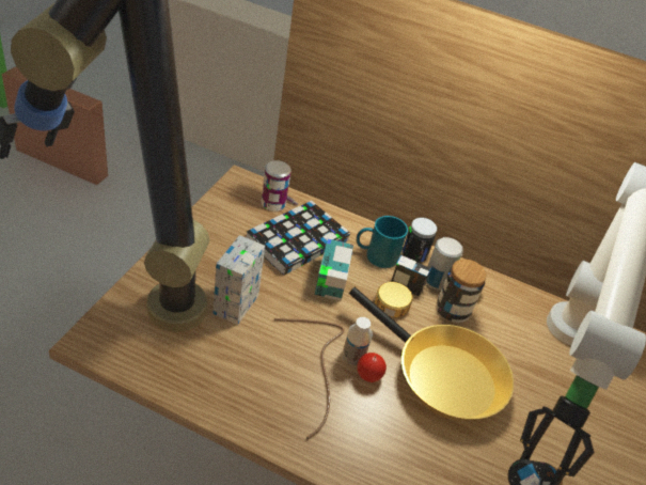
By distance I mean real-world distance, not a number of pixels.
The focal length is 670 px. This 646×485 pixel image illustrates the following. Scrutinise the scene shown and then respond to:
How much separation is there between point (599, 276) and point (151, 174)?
97.2 centimetres

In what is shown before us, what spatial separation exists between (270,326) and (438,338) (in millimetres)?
375

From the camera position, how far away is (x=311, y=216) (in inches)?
67.97

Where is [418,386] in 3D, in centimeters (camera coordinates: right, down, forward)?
(20.0, 30.3, 141.8)

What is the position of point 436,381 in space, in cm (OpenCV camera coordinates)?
(24.1, 29.7, 143.3)

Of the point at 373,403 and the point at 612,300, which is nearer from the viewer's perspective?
the point at 612,300

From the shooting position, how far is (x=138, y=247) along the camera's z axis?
9.443ft

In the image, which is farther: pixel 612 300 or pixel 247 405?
pixel 247 405

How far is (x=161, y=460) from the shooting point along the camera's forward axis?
2196 millimetres

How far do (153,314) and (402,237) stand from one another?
23.72 inches

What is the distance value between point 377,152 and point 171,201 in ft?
3.081

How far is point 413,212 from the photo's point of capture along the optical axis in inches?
82.79

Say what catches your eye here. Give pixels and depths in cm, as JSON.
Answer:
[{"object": "pan", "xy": [451, 368], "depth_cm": 146.7}, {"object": "book", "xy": [297, 236], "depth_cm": 166.3}, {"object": "mug", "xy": [383, 246], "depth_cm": 162.0}]

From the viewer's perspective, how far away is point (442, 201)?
2.035 m

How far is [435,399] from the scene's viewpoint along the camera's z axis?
1.401m

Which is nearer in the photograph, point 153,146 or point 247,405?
point 153,146

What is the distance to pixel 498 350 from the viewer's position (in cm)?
147.0

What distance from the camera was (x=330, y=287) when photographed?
1.544 meters
